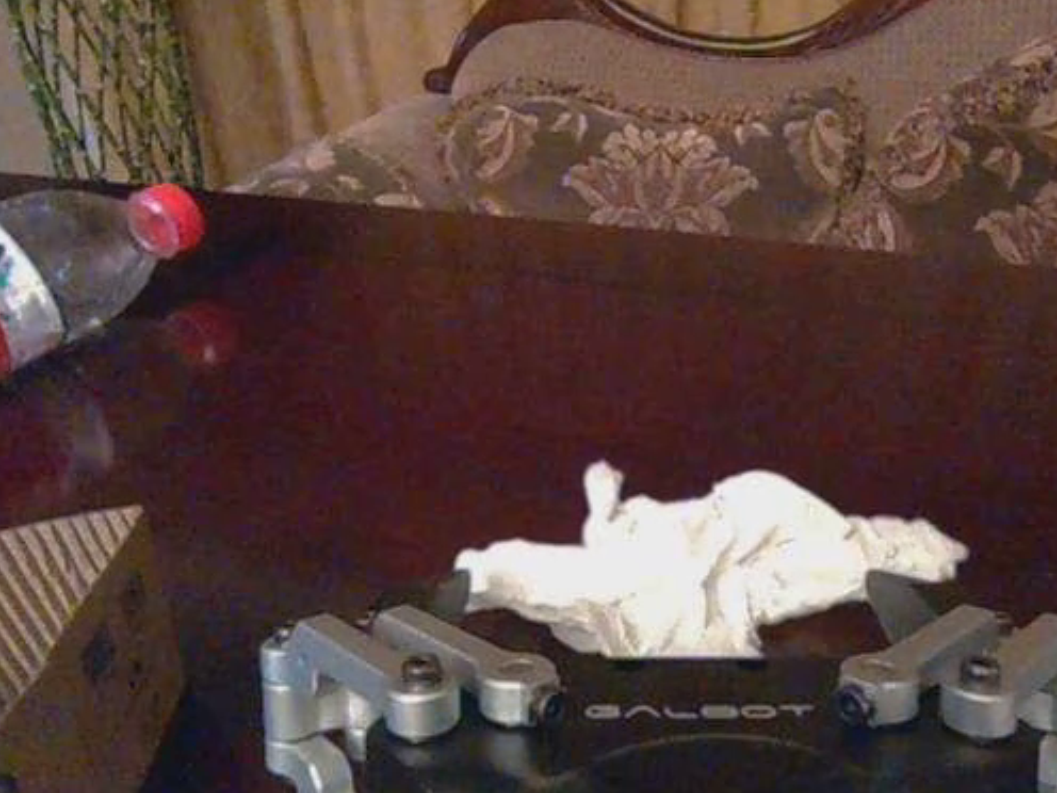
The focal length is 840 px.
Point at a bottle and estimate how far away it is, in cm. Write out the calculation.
Location: (54, 261)
Edge pixels: (25, 194), (93, 330)
Size in the image = √((93 - 25)² + (330 - 194)²) = 152 px
Real size ≈ 6.2 cm
Depth = focal length · real size / size in the image = 840 · 6.2 / 152 = 34.3 cm
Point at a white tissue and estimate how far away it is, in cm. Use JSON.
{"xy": [665, 578], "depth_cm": 22.6}
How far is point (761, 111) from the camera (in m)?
1.36
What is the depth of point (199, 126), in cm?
244.6
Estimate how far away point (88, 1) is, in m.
1.64
